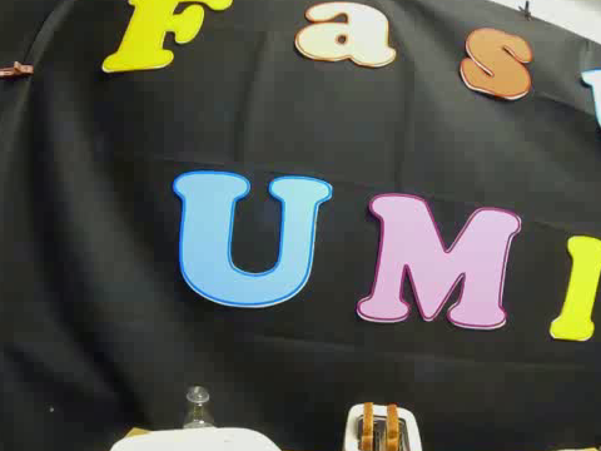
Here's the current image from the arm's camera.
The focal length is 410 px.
Need depth of point 317,313 from the camera. (Unit: m) Format: JSON

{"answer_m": 0.791}

Can you measure point 261,206 to point 152,33 (m)? Format: JSON

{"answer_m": 0.588}

Tell me how far into the scene point 283,252 sits, measured from the camera. (Unit: m) Format: JSON

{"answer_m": 0.806}

Give me the range from the camera to point 261,206. (Unit: m) Format: JSON

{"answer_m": 0.823}

Is point 258,59 less than 2 m away from where the picture was taken? Format: JSON

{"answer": true}

